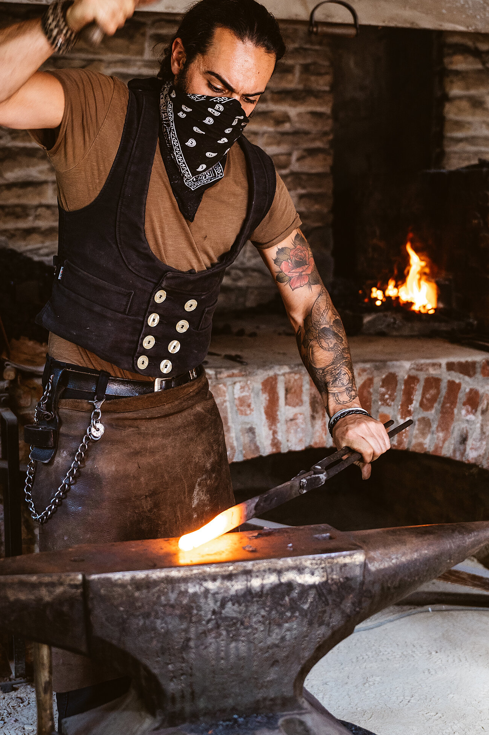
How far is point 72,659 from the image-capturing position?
1782 mm

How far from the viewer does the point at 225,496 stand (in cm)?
208

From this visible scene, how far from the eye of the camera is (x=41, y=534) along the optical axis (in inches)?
72.3

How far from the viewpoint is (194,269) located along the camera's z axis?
69.8 inches

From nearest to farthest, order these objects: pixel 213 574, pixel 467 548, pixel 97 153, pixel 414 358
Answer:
pixel 213 574 < pixel 467 548 < pixel 97 153 < pixel 414 358

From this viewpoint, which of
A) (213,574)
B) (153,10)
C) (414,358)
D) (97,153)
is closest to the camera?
(213,574)

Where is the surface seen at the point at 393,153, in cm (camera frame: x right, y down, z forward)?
(72, -104, 422)

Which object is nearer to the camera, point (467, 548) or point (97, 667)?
point (467, 548)

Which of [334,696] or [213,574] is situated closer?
[213,574]

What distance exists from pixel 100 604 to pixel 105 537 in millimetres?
674

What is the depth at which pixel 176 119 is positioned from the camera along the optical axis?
1.71m

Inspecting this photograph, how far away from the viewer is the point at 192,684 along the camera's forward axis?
1.20 metres

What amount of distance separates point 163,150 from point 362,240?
244 cm

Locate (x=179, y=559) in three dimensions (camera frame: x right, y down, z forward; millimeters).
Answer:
(-88, 261, 1208)

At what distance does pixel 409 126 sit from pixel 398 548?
3.20 metres

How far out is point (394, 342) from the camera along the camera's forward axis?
11.0 ft

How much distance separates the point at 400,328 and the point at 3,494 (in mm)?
1628

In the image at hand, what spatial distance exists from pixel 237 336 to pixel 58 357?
1.72 metres

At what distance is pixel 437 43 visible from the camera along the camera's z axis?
12.7 feet

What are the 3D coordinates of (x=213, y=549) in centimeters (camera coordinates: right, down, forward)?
(-5, 26, 128)

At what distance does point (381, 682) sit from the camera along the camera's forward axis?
2784 mm

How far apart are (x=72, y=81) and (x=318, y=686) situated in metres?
1.98
